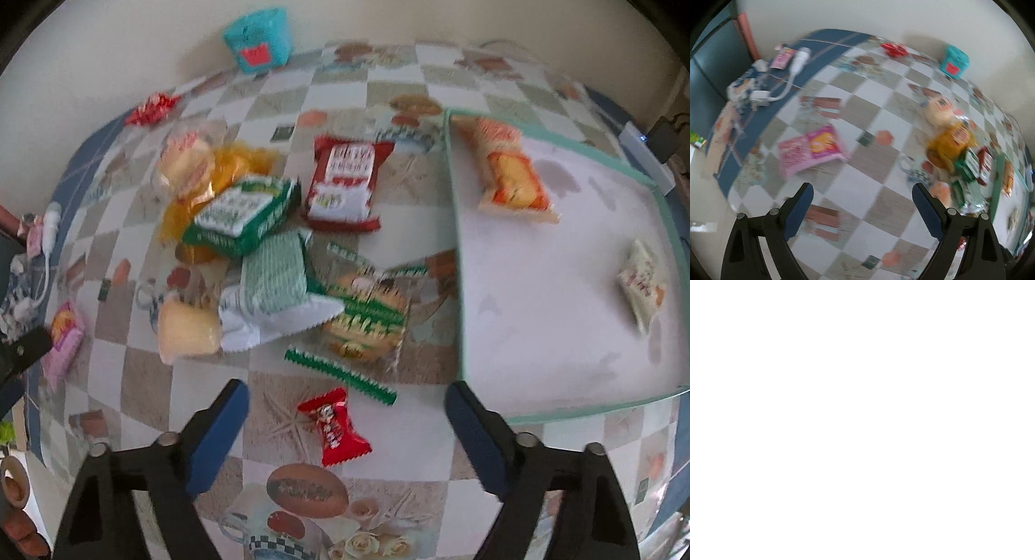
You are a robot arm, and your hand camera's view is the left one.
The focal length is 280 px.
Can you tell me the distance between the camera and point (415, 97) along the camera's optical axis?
240mm

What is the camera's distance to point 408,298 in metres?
0.170

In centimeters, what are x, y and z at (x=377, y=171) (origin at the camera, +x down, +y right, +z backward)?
(-8.6, 2.6, -20.6)

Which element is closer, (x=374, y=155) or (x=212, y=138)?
(x=374, y=155)

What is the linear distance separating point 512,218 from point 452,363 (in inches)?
4.64

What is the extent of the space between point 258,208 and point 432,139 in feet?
0.537

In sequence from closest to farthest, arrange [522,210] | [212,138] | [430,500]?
[430,500] < [522,210] < [212,138]

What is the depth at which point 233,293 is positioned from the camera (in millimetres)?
145

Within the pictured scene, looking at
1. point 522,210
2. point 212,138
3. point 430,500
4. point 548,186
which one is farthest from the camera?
point 212,138

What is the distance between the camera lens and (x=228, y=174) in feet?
0.580

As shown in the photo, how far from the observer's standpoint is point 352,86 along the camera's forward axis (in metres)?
0.257

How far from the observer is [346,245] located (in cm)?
18.7

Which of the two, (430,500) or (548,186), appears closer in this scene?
(430,500)

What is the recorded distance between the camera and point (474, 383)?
145mm

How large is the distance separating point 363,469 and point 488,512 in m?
0.092

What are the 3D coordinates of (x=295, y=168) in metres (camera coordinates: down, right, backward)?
(-0.095, -0.041, -0.219)

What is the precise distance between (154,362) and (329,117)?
10.54 inches

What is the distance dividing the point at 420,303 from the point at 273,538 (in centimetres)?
19.1

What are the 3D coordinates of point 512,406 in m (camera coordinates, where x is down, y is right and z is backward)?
(0.076, 0.105, -0.136)

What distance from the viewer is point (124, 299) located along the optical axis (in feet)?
0.658

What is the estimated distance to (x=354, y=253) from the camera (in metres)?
0.185

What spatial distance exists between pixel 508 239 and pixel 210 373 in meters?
0.231
